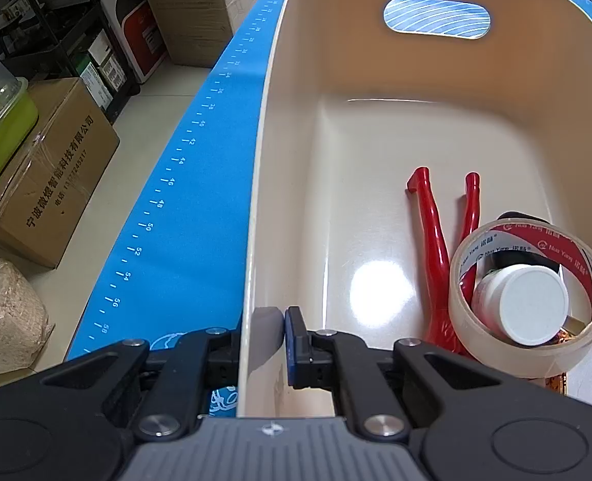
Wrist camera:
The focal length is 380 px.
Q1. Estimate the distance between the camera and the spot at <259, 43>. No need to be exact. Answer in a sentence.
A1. The camera is 34 cm from the spot at <259, 43>.

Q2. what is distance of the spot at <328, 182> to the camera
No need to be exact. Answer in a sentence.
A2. The depth is 25 cm.

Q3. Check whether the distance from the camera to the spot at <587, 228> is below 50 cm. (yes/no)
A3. Yes.

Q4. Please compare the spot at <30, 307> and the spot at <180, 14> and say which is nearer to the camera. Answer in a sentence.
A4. That's the spot at <30, 307>.

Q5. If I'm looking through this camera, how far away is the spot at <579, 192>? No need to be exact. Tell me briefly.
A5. Roughly 20 cm from the viewpoint.

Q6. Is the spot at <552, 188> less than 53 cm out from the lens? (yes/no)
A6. Yes.

